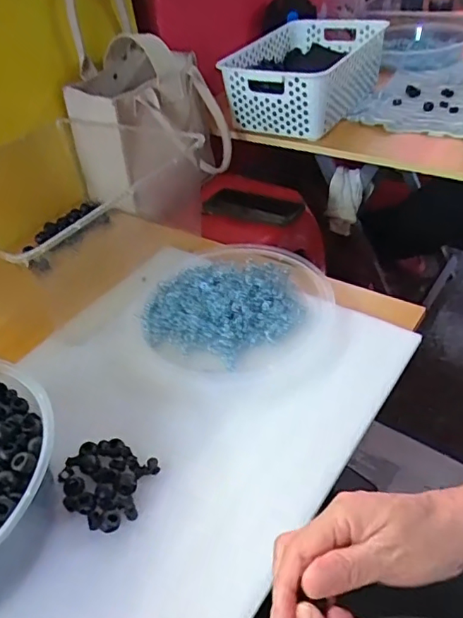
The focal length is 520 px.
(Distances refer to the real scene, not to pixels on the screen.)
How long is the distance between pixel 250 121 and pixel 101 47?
0.270 metres

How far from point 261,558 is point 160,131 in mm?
623

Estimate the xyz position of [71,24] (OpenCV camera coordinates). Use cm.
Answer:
(-24.2, -43.1, 79.0)

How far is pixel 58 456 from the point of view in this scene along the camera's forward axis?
19.60 inches

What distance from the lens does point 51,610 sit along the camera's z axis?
0.404 m

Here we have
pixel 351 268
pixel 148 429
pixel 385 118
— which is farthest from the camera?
pixel 351 268

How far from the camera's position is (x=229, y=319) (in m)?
0.597

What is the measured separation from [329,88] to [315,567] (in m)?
0.696

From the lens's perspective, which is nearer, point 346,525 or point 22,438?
point 346,525

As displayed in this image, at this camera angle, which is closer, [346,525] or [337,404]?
[346,525]

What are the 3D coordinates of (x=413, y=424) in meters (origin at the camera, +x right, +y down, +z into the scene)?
(0.356, 0.225, 1.011)

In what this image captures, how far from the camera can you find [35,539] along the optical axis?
442 mm

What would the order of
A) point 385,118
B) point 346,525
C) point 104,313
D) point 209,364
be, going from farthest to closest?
1. point 385,118
2. point 104,313
3. point 209,364
4. point 346,525

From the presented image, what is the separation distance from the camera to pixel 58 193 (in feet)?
2.787

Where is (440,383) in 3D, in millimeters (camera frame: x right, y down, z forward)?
(431, 155, 1067)

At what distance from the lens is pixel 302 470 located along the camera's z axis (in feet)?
1.588

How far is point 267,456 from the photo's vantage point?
1.619 ft

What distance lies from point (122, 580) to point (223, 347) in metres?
0.252

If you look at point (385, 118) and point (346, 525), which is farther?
point (385, 118)

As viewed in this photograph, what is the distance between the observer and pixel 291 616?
290 millimetres

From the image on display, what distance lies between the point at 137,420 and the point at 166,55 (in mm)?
569

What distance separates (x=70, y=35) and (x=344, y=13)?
2.157ft

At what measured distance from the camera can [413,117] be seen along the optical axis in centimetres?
82.0
